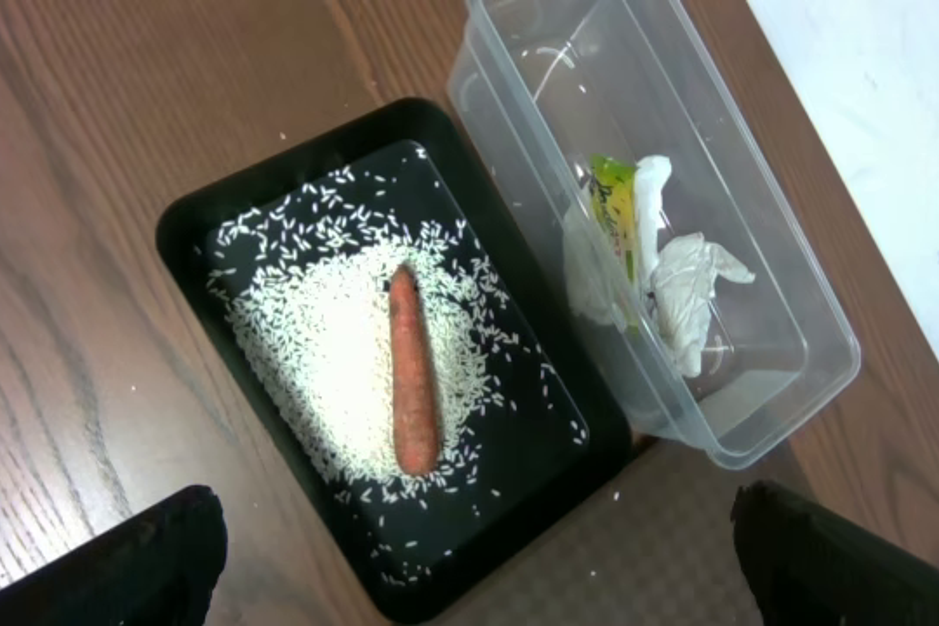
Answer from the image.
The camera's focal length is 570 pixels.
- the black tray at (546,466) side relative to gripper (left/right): right
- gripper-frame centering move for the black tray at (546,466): right 4.9 centimetres; down 19.1 centimetres
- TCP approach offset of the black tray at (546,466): 23.0 centimetres
